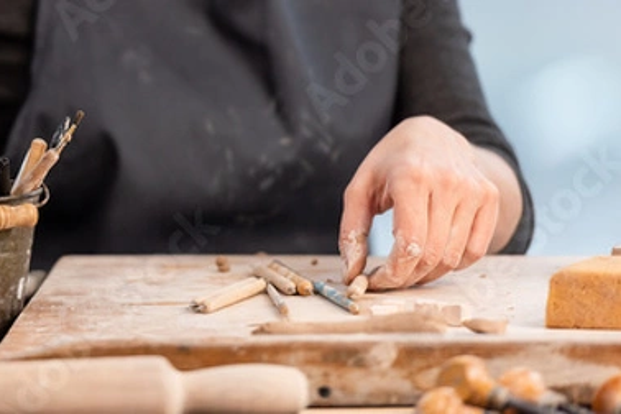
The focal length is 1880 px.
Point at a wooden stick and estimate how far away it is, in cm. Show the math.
Pixel: (362, 326)
Opposite edges: (253, 331), (447, 326)
Size in pixels = sqrt((447 - 253)^2 + (331 - 326)^2) = 194 px
True size ≈ 14.6 cm
Distance from the camera = focal length * true size / size in pixels = 1880 * 14.6 / 194 = 141.5 cm
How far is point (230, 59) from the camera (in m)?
2.042
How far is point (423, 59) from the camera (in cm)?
210.3
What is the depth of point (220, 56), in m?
2.037
